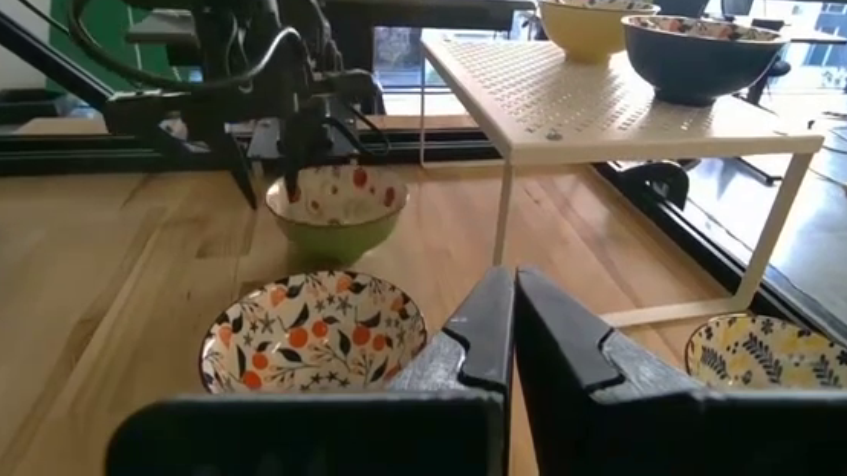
Operator: Give me the in-plane correction for aiming the gripper at the flowered bowl near [323, 332]. Measure in cm. Use a full sentence.
Robot: Aligning the claw with the flowered bowl near [323, 332] in the tool frame takes 10.7 cm left and 14.0 cm down.
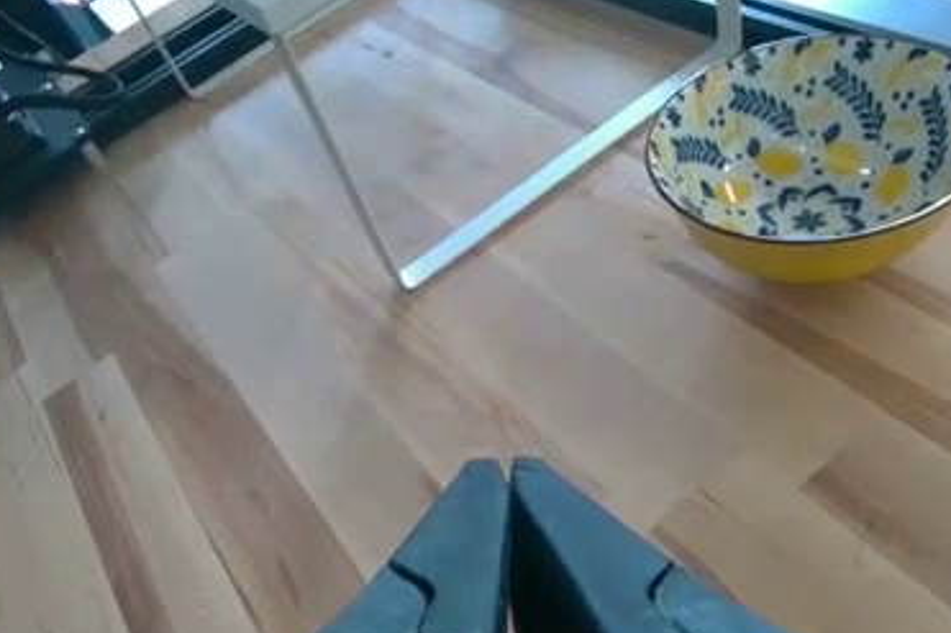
Operator: Give me the in-plane correction for aiming the gripper at the yellow bowl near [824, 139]. Measure in cm. Use a full sentence.
Robot: Aligning the claw with the yellow bowl in the tool frame takes 15.4 cm right and 1.6 cm up.
